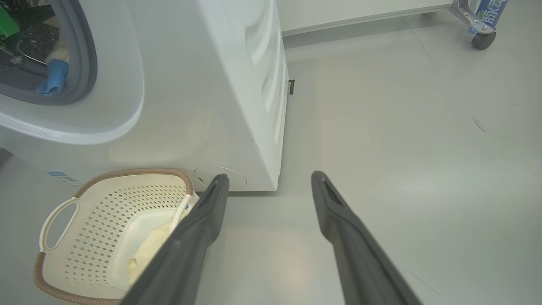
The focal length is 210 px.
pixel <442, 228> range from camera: 35.2 cm.
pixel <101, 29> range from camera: 21.9 cm.
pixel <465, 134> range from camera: 44.1 cm.
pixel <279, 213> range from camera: 43.9 cm.
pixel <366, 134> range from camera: 50.3 cm.
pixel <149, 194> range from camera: 47.7 cm.
